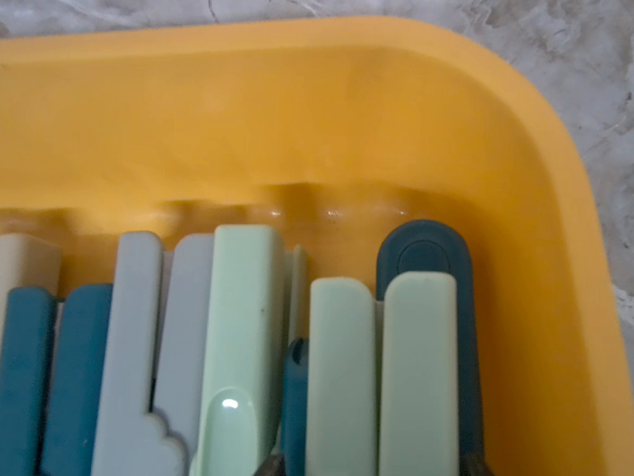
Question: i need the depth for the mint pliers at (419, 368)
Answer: about 7.9 cm

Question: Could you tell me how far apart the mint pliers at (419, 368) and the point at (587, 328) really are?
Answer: about 3.5 cm

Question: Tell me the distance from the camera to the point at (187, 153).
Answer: about 13.6 cm

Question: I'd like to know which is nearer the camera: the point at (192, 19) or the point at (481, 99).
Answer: the point at (481, 99)

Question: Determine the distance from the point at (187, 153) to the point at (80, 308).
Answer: about 6.1 cm

